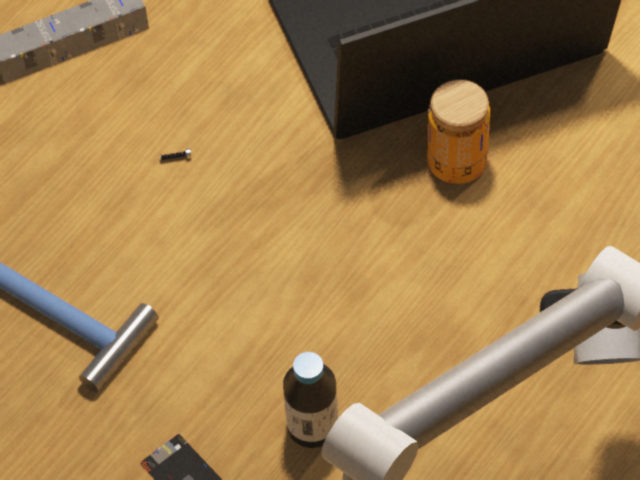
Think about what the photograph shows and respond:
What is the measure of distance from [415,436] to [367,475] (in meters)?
0.055

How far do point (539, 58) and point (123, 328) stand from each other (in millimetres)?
590

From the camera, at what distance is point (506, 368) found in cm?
171.4

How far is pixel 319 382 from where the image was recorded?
2136 millimetres

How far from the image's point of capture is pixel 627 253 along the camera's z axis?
7.685 feet

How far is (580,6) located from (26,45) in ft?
2.156

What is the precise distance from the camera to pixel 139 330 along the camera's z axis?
7.488 ft

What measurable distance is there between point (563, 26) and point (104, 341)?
0.640 metres

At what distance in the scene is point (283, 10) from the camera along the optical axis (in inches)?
99.71

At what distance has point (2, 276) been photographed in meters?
2.323

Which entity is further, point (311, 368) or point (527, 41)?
point (527, 41)

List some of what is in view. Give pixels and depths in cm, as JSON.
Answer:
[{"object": "jar", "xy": [458, 132], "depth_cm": 231.5}, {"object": "laptop", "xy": [430, 49], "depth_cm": 232.1}]

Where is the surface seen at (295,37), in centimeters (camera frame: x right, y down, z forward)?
(-3.0, -24.5, 250.9)

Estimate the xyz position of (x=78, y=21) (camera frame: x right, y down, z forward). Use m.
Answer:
(-0.290, -0.262, 2.493)

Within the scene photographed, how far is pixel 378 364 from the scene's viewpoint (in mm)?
2275

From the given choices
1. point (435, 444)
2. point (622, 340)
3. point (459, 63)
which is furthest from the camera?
point (459, 63)

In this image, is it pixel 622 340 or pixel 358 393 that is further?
pixel 358 393

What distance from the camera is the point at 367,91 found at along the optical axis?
2.354 metres
